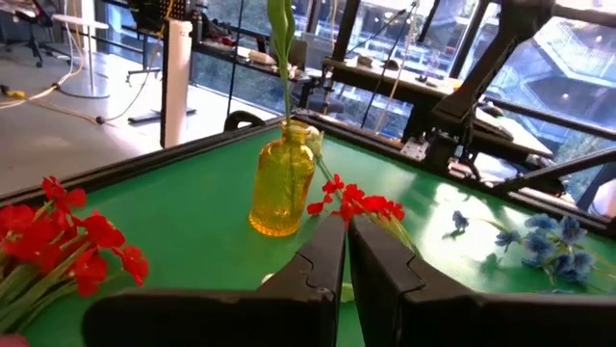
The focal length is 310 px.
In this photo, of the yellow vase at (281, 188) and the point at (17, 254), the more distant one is the yellow vase at (281, 188).
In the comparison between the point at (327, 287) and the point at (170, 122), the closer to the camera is the point at (327, 287).
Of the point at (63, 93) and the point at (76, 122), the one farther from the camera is the point at (63, 93).
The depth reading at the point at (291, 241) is 0.4m.
